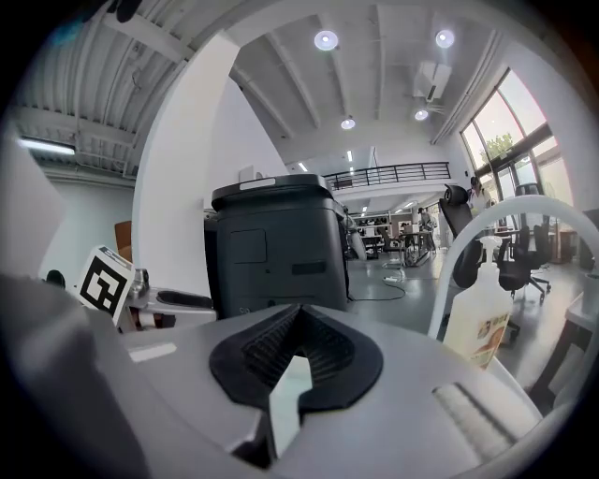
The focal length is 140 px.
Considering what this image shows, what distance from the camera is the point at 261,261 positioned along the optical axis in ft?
1.62

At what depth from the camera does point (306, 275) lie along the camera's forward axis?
483mm

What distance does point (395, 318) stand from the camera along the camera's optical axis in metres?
1.11

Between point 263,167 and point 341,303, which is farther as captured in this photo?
point 263,167

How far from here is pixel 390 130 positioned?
4.15 m

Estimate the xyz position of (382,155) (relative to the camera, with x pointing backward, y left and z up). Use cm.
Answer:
(-483.3, -321.9, 324.2)

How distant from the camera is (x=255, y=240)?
500mm

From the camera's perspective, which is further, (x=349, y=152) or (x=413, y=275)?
(x=349, y=152)

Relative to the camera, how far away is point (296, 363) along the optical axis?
0.28 metres

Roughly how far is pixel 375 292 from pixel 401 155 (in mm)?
5598

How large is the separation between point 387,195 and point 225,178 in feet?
17.59

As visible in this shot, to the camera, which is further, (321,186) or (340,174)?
(340,174)

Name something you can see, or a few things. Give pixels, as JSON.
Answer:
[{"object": "pump bottle", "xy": [479, 313]}]

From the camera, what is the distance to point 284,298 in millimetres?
481

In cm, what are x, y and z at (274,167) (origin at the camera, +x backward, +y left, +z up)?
(-283.1, 61.0, 145.7)

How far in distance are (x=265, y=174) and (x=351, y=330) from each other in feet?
7.99

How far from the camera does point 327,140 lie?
513.4 cm

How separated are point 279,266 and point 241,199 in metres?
0.29
